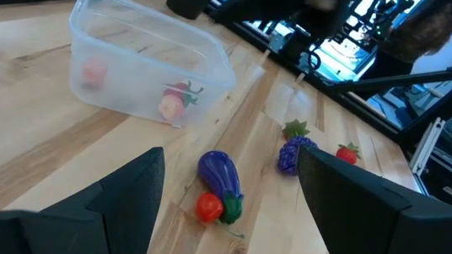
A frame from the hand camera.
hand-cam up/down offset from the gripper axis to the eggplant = Down 10 centimeters.
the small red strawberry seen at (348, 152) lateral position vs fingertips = Right 23 centimeters.
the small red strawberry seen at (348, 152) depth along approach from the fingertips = 31 centimeters.
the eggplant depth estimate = 28 centimeters.
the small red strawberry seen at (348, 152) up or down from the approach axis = Down.
